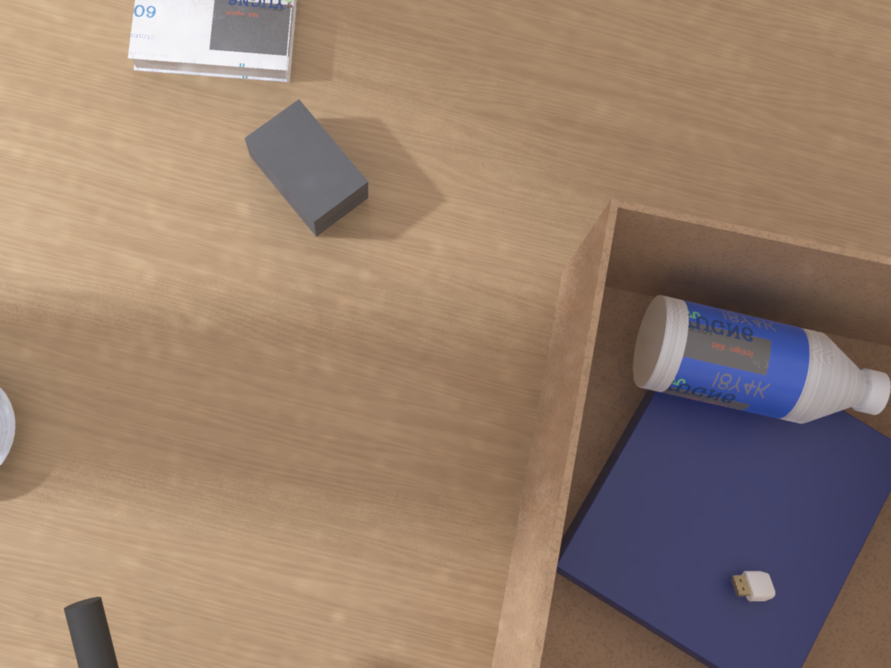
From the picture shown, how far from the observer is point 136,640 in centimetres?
73.7

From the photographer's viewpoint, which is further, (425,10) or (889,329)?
(425,10)

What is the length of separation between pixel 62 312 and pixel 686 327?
446 mm

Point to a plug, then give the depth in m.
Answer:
(754, 585), 0.718 m

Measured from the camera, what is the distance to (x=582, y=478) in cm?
77.9

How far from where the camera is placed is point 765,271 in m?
0.707

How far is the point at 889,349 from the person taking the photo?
81.6 centimetres

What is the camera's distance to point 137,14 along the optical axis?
2.663ft

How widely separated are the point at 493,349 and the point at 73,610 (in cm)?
34.2

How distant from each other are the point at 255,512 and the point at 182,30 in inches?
14.48

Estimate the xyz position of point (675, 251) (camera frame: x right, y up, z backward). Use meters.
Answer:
(0.152, 0.054, -0.705)

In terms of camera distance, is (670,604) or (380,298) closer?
(670,604)

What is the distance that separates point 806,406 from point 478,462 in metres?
0.232

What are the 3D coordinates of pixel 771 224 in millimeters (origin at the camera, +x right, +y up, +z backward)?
(255, 86, -834)

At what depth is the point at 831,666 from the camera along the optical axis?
2.504 ft

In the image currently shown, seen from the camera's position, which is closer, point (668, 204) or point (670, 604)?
point (670, 604)

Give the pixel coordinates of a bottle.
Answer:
(750, 364)

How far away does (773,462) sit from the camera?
0.752 m

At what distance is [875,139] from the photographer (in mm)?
856
